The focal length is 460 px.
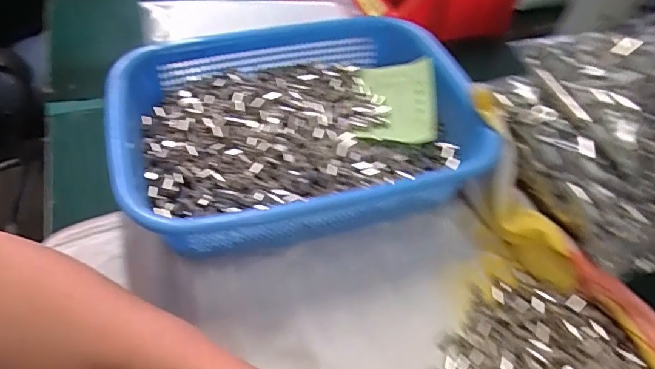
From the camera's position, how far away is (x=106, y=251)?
1.110 ft

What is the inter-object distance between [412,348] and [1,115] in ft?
2.957

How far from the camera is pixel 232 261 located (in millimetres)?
346

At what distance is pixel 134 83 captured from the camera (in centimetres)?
37.7

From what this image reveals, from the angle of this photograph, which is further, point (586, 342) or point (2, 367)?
point (586, 342)

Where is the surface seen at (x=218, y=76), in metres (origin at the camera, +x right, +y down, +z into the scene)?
(-0.101, -0.100, 0.425)

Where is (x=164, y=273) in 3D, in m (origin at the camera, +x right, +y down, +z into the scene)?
(-0.124, 0.067, 0.343)

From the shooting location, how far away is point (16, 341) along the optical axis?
245mm

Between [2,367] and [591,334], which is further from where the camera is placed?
[591,334]

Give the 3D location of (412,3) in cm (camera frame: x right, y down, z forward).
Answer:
(8.4, -18.2, 47.5)

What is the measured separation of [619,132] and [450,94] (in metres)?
0.162

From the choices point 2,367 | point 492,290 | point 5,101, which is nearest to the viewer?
point 2,367

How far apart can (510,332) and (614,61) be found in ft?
0.655

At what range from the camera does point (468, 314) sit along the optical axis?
0.338 metres

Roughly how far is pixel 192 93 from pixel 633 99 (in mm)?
331

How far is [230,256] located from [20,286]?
0.448ft

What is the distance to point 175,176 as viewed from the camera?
1.149 ft

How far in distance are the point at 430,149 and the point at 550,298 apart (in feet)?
0.471

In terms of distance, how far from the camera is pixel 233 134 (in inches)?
14.64

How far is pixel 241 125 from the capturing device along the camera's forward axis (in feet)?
1.249

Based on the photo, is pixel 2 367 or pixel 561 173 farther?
pixel 561 173

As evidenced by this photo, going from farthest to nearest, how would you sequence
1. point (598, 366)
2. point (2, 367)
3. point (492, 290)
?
point (492, 290)
point (598, 366)
point (2, 367)

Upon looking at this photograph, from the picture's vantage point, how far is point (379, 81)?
1.424 feet
